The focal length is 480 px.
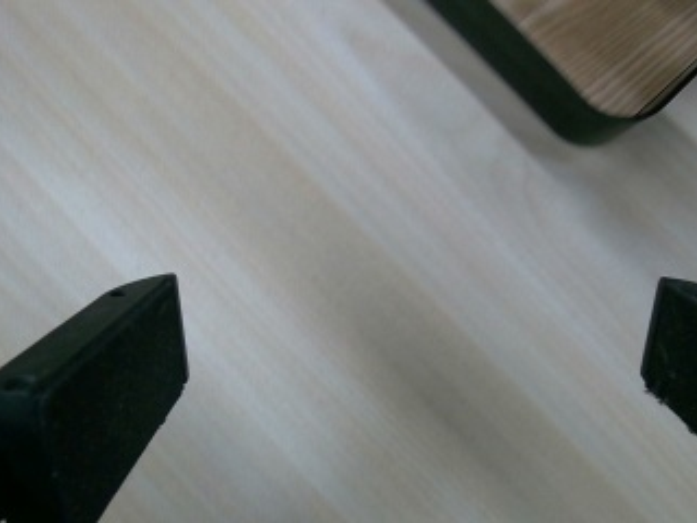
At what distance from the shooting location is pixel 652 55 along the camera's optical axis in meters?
0.18

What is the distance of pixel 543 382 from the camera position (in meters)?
0.17

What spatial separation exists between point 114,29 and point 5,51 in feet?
0.15

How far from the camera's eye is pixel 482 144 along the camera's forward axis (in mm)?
187

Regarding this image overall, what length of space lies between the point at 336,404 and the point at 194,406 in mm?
54

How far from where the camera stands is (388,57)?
193 mm

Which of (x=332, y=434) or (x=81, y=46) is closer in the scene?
(x=332, y=434)

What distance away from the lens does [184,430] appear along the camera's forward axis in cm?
18.2

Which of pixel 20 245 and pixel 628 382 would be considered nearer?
pixel 628 382

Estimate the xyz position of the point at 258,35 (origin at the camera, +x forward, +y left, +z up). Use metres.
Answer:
(0.198, 0.037, 0.094)

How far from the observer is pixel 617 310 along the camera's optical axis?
176mm

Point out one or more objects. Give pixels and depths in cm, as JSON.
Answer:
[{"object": "tray", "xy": [608, 66], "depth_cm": 17.9}]

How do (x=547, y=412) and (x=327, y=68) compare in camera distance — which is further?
(x=327, y=68)

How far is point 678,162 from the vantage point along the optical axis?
181 mm

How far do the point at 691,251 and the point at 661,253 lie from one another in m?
0.01

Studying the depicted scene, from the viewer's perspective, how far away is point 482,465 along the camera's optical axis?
174 millimetres

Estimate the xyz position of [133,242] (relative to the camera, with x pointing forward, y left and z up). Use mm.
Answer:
(191, 84, 7)

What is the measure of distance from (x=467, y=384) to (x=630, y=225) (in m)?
0.09
